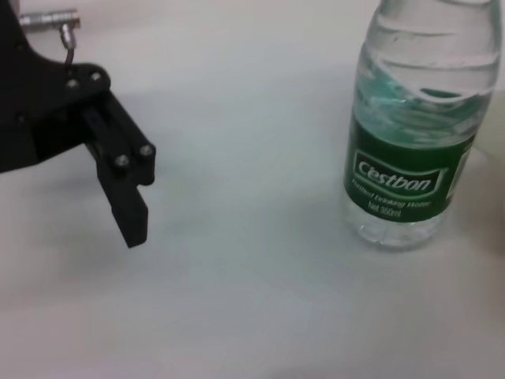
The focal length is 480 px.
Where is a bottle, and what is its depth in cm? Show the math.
Position in the image: (418, 141)
Edges: (352, 113), (478, 129)
Span in pixels = √((478 - 352)² + (129 - 113)²) = 127 px
Actual span ≈ 5.5 cm
Distance = focal length · actual span / span in pixels = 480 · 5.5 / 127 = 20.8 cm
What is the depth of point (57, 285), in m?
0.265
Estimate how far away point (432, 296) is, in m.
0.252
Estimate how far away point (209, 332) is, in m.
0.243
